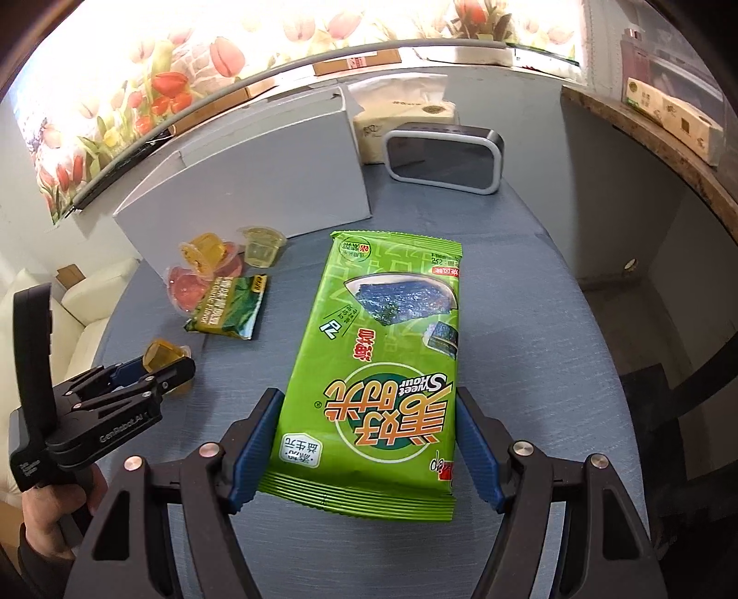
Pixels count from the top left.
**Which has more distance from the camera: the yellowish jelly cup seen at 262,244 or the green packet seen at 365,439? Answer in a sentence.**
Seen from the camera, of the green packet seen at 365,439 and the yellowish jelly cup seen at 262,244 the further one is the yellowish jelly cup.

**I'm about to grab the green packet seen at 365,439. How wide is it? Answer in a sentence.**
The green packet seen at 365,439 is approximately 6.5 cm in width.

